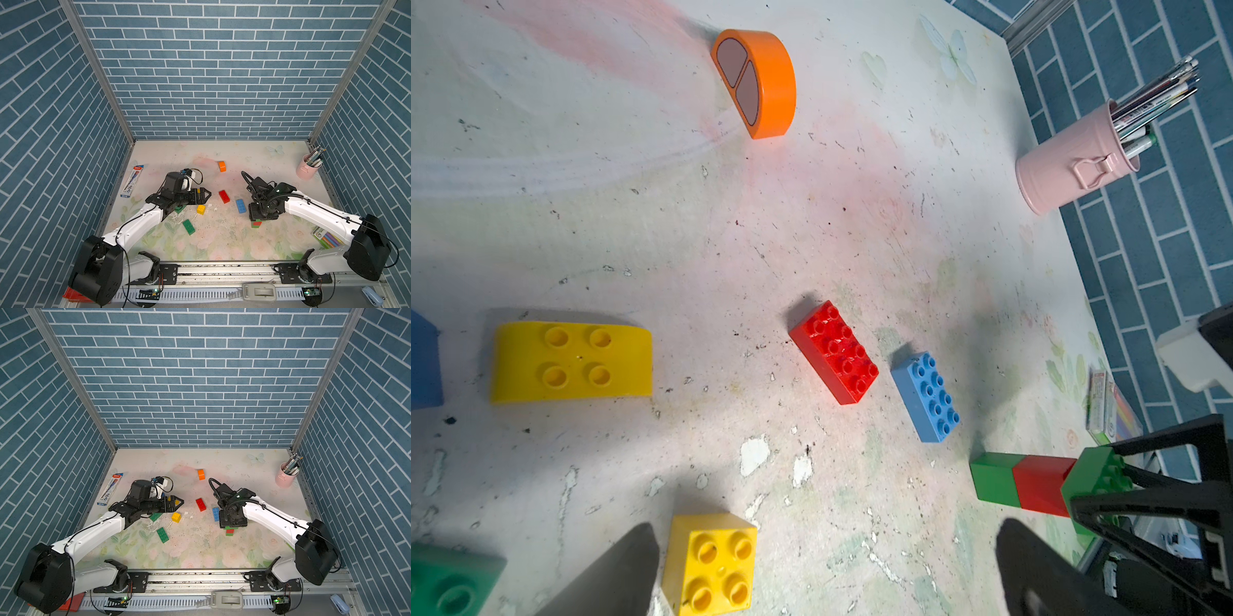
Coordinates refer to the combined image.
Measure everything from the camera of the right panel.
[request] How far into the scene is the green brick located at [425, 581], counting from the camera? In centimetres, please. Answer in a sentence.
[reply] As far as I can tell, the green brick located at [425, 581] is 11.7 cm from the camera.
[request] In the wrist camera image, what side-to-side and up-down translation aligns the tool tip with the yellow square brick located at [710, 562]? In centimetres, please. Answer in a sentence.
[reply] For the TCP to aim directly at the yellow square brick located at [710, 562], the required in-plane correction is 5.0 cm left and 6.2 cm down.
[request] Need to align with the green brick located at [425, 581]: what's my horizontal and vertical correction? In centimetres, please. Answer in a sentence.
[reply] Aligning the claw with the green brick located at [425, 581] in the gripper's own frame takes 13.8 cm left and 3.6 cm down.
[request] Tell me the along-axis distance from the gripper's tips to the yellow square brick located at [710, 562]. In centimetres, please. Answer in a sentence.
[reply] The fingertips would draw level with the yellow square brick located at [710, 562] after a forward move of 2.8 cm.
